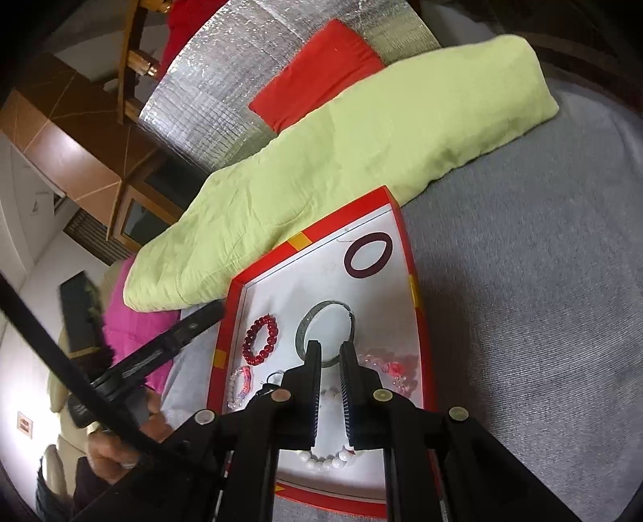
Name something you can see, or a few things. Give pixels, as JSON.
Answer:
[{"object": "grey hoop", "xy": [305, 329]}]

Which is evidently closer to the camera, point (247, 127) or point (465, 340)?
point (465, 340)

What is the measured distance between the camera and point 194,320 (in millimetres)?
181

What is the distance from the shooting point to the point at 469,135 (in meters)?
0.172

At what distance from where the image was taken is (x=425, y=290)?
0.590 ft

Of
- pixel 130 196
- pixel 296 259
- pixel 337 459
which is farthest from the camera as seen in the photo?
pixel 130 196

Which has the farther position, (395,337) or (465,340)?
(395,337)

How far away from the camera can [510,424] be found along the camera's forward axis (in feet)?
0.307

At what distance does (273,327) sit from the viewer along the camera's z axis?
10.68 inches

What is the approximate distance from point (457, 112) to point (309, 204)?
0.199m

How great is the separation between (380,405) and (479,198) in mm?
199

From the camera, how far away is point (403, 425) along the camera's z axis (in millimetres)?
64

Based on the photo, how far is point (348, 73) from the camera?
46.5 centimetres

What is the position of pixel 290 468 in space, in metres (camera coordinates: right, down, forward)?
(-0.030, 0.160, 0.168)

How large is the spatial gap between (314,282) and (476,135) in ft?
0.754

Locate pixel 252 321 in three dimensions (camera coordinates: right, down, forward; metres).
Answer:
(-0.098, 0.050, 0.316)

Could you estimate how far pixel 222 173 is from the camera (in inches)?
23.35

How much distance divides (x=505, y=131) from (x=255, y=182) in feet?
1.063
